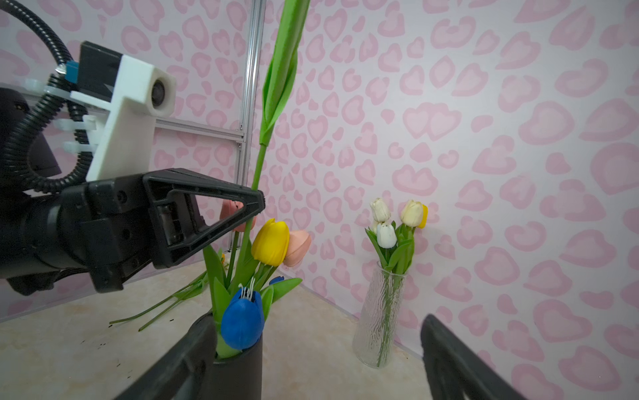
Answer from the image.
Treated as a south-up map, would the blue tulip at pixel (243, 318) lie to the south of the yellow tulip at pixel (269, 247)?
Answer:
no
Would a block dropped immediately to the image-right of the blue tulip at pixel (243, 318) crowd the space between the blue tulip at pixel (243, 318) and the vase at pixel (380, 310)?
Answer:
yes
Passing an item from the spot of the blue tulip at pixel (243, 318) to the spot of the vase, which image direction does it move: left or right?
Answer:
right
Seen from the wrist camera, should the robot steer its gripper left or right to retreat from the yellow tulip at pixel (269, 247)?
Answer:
right
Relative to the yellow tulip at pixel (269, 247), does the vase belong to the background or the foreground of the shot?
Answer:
the background
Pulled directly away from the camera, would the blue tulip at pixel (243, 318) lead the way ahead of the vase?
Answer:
no
